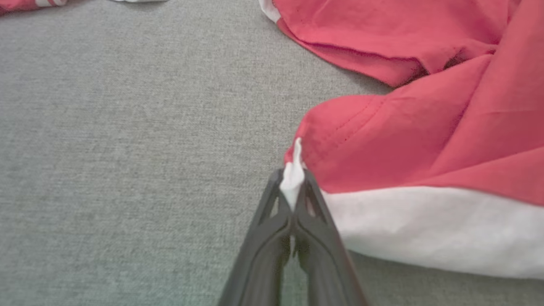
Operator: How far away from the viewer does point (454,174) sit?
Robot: 11.2 cm
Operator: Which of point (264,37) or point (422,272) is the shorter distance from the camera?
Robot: point (422,272)
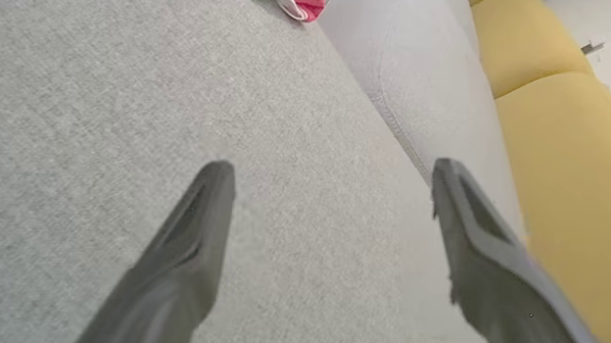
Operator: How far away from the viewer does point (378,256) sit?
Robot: 31.2 cm
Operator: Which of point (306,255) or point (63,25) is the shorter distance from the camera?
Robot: point (63,25)
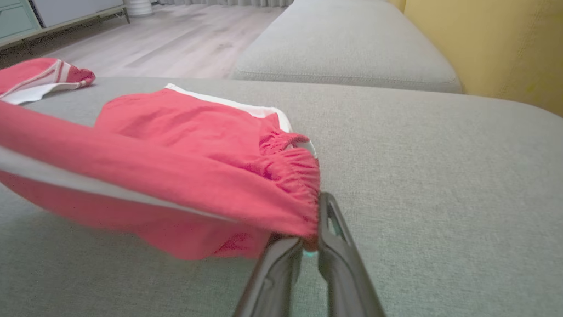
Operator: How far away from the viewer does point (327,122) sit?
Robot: 33.3 cm
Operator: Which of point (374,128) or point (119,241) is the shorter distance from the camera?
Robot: point (119,241)
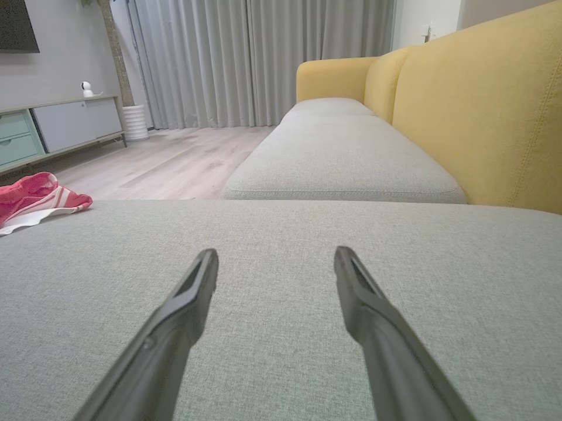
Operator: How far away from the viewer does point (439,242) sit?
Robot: 32.9 cm
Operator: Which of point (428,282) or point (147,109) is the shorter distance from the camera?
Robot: point (428,282)
